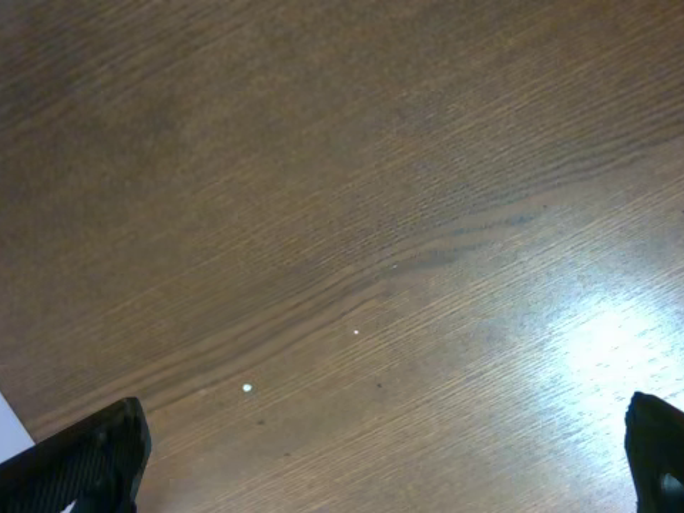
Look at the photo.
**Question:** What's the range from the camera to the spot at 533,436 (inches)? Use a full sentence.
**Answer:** The camera sees the spot at 533,436 at a depth of 11 inches.

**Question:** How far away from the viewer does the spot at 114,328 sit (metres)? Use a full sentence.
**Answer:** Measured from the camera, the spot at 114,328 is 0.28 metres away.

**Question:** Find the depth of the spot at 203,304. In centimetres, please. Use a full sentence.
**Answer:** Along the camera's viewing axis, the spot at 203,304 is 28 centimetres out.

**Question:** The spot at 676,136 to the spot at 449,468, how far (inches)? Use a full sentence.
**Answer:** The real-world distance between the spot at 676,136 and the spot at 449,468 is approximately 10 inches.

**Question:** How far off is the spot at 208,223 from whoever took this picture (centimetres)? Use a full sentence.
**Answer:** Relative to the camera, the spot at 208,223 sits at a depth of 27 centimetres.

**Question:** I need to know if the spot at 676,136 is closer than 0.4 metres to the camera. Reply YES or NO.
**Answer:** YES

